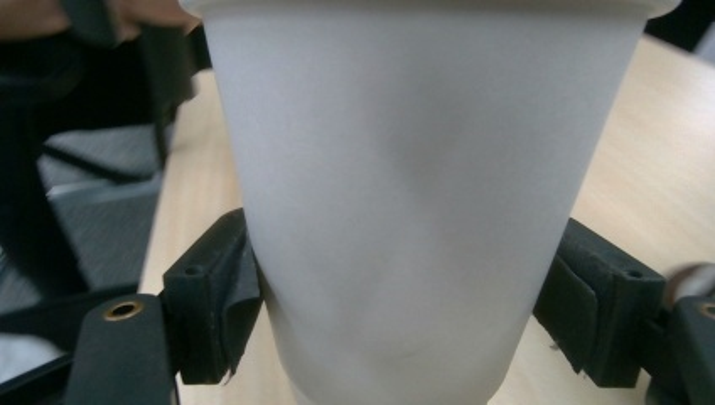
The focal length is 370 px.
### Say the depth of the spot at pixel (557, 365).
It's about 7 inches away.

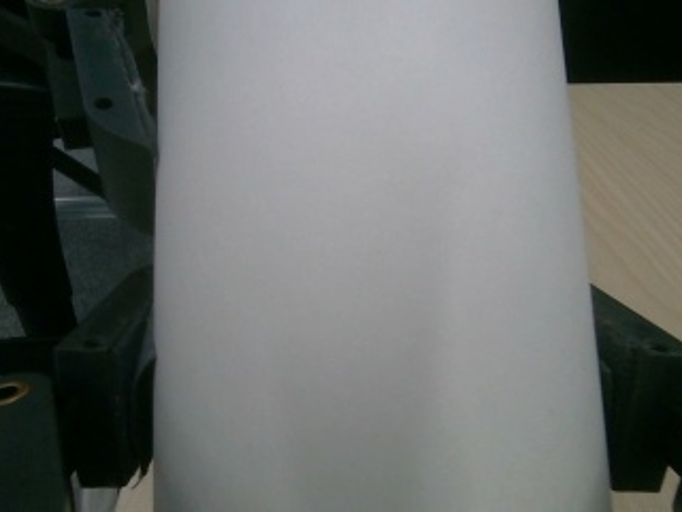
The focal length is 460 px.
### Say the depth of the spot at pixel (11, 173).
It's about 13 inches away.

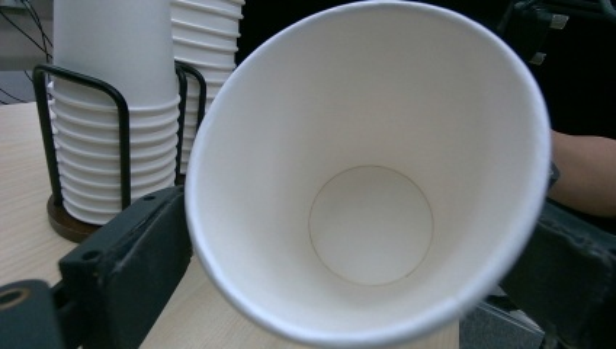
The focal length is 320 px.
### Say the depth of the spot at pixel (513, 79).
It's about 3 inches away.

